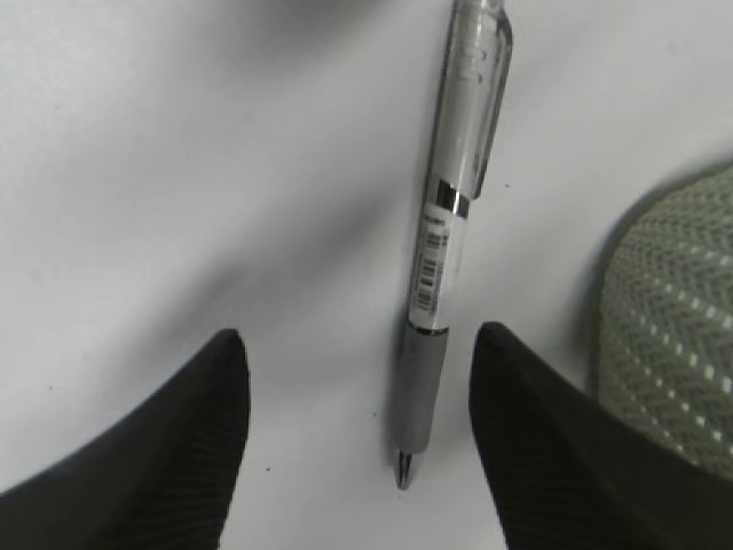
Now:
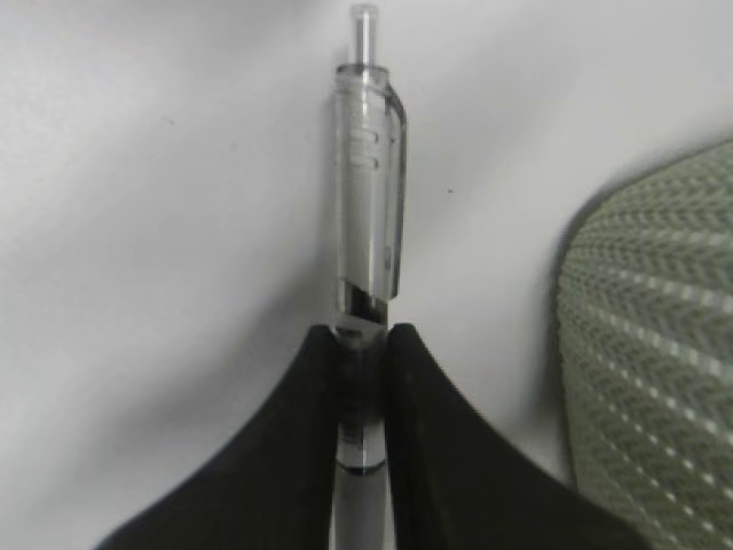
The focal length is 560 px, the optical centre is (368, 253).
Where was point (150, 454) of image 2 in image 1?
hidden
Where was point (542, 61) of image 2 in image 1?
[612, 61]
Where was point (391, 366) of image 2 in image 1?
on the gripper
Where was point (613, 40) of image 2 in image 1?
[688, 40]
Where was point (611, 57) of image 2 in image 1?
[684, 58]
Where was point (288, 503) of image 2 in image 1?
on the gripper
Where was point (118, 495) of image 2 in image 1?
hidden
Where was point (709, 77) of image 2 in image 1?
out of view
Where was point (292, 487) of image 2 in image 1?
on the gripper
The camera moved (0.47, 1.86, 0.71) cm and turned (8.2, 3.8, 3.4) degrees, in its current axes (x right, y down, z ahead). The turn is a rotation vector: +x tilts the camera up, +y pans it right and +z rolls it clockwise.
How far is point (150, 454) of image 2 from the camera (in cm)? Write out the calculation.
Match in image 1: hidden, so can't triangulate
Depth ~ 13.4 cm
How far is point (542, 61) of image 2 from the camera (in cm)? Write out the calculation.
Match in image 1: (612, 61)
Lens distortion: small
Without the rotation = (612, 61) rotated by (-8.2, -3.8, -3.4) degrees = (552, 139)
Disparity in y = 139 - 61 = 78 px
Pixels from centre = 139 - 253 = -114 px
Depth = (focal length * move down - pixels from centre * move ahead) / disparity = (560 * 1.86 - (-114) * 0.71) / 78 = (1041.6 - (-80.94)) / 78 = 1122.54 / 78 = 14.4 cm
